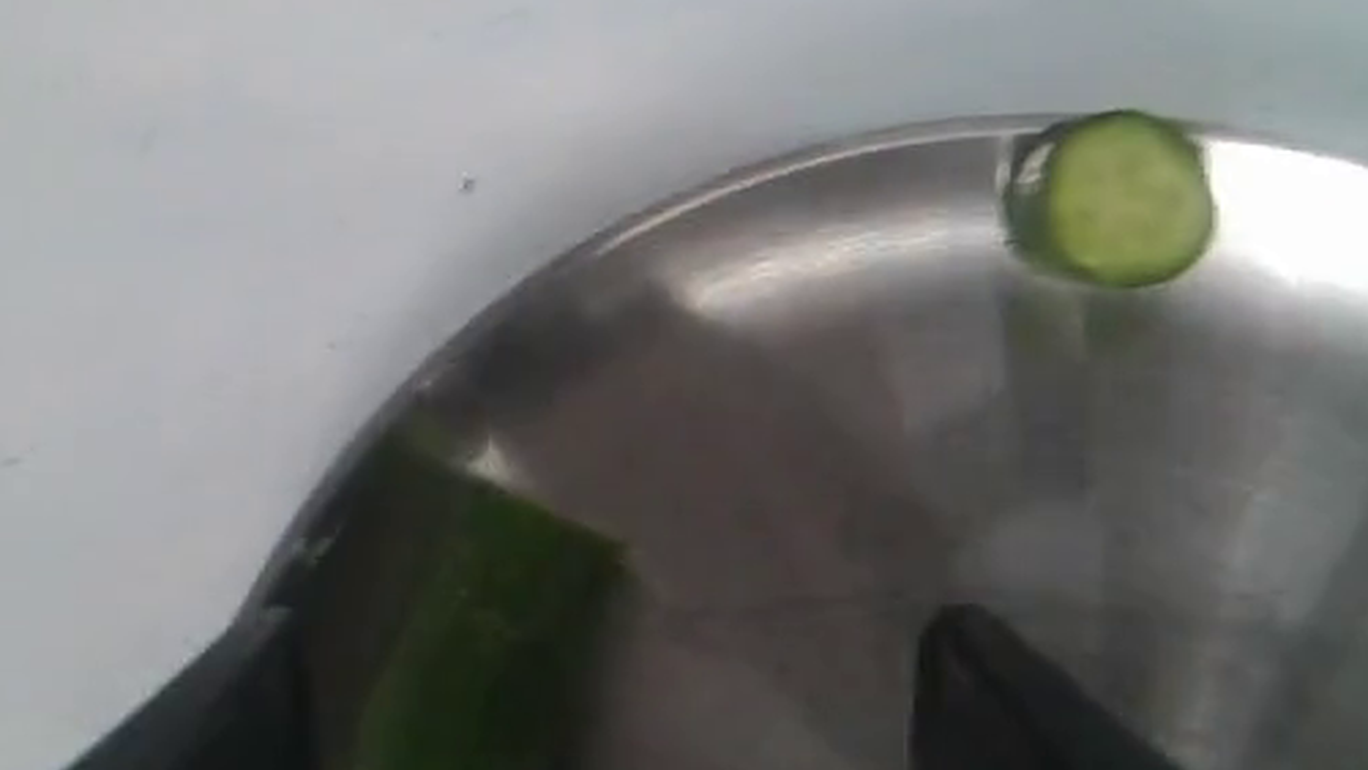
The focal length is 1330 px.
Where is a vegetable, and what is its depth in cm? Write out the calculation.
Location: (1109, 203)
Edge pixels: (1006, 197), (1210, 197)
Apparent size = 1210 − 1006 = 204 px
Physical size ≈ 3.2 cm
Depth = focal length × physical size ÷ apparent size = 1330 × 3.2 ÷ 204 = 20.9 cm
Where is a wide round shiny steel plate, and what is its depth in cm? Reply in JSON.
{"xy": [845, 421], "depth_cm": 21.7}
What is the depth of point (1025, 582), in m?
0.20
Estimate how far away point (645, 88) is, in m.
0.25
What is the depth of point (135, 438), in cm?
24.0
